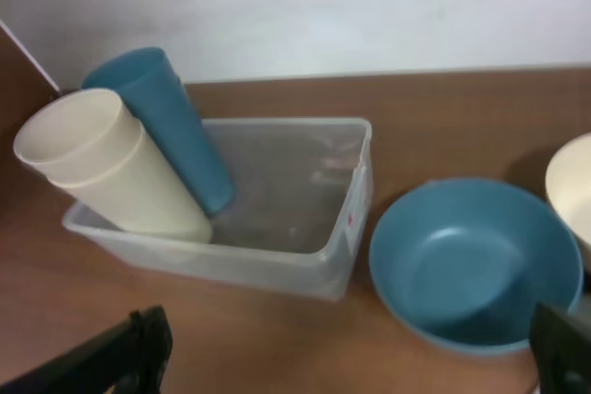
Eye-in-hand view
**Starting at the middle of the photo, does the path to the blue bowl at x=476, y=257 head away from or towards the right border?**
Towards

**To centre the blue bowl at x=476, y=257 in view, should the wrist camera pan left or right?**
Right

